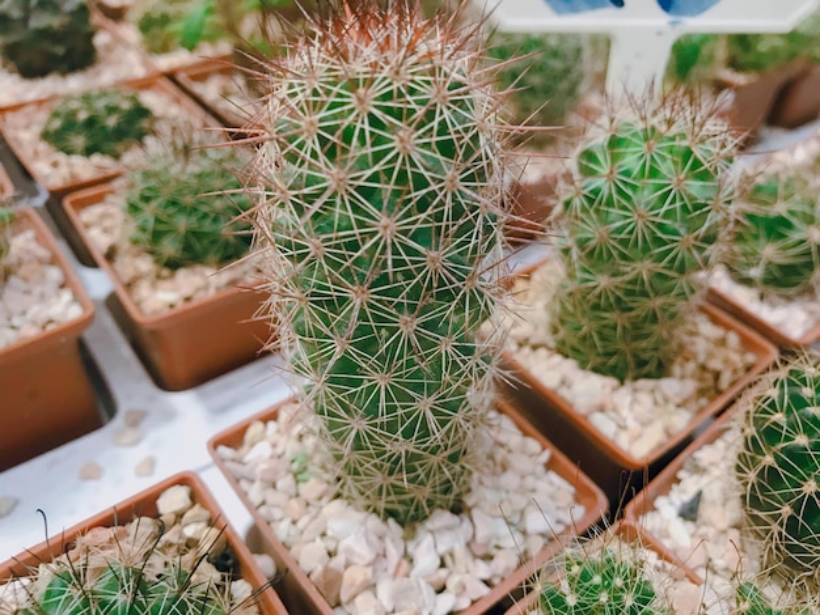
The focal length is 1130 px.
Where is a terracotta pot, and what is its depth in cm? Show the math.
Position in the image: (604, 449)
Edge pixels: (557, 441), (777, 355)
Apparent size = √((777 - 557)² + (441 - 355)²) = 236 px
Actual size ≈ 6.0 cm
Depth = focal length · actual size / apparent size = 1130 · 6.0 / 236 = 28.7 cm
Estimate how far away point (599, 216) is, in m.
0.273
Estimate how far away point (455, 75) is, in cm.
20.9
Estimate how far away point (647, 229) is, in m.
0.266
